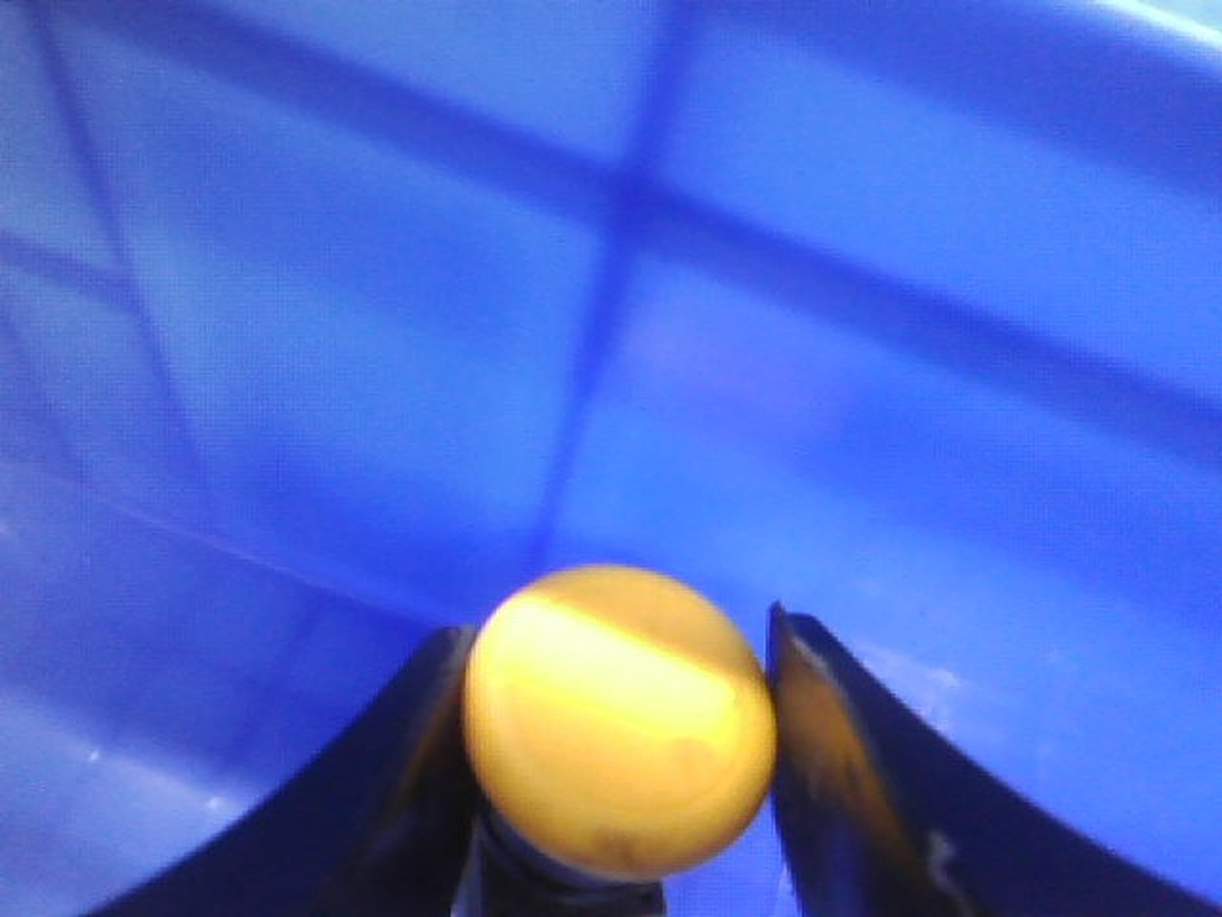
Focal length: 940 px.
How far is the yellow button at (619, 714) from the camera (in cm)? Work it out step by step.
Physical size ≈ 3.1 cm
Opposite edges: (619, 566), (619, 877)
Apparent size = 877 - 566 = 311 px
Depth = focal length · physical size / apparent size = 940 · 3.1 / 311 = 9.4 cm
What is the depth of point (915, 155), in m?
0.078
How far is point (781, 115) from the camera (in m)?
0.079
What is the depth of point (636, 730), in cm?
9.0
